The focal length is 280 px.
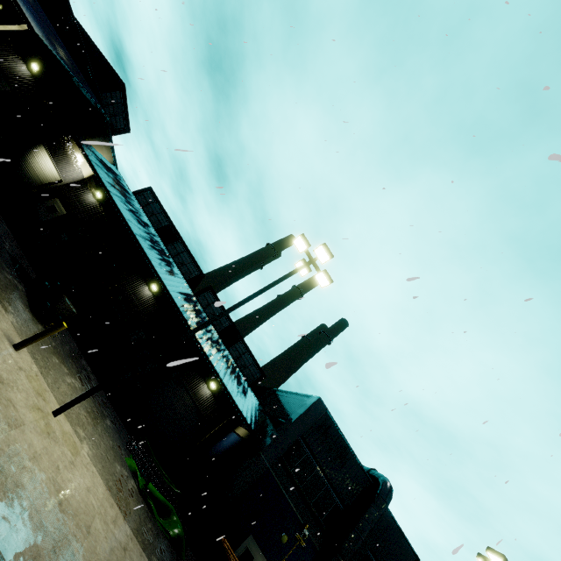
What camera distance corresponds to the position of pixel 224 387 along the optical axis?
17.9 metres

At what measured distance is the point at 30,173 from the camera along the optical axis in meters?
20.7

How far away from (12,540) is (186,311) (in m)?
15.7

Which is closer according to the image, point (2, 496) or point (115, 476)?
point (2, 496)

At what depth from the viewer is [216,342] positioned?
22.4 meters

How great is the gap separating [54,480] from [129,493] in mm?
5622

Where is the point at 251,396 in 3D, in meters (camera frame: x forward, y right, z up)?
(22.98, -2.41, -9.52)

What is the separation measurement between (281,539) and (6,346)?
16.8 m

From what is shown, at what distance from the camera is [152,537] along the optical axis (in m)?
9.74

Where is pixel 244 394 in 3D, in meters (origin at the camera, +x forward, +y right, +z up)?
(21.39, -2.71, -8.72)

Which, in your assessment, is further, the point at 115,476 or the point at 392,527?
the point at 392,527

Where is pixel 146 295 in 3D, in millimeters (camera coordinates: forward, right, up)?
(23250, -11080, -1271)

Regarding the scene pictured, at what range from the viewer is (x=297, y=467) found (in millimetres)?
17250

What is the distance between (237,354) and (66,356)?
16.9 metres

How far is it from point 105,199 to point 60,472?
23.4 meters

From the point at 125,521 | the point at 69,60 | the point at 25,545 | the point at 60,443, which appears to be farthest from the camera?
the point at 69,60

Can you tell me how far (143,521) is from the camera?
9.84 meters

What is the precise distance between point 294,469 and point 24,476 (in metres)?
15.6

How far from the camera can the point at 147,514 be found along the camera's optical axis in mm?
10664

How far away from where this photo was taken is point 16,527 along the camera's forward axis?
13.5 feet

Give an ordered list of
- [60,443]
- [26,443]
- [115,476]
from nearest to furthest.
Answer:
[26,443] < [60,443] < [115,476]

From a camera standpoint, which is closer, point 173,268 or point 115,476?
point 115,476

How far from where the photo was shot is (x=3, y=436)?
5000 millimetres
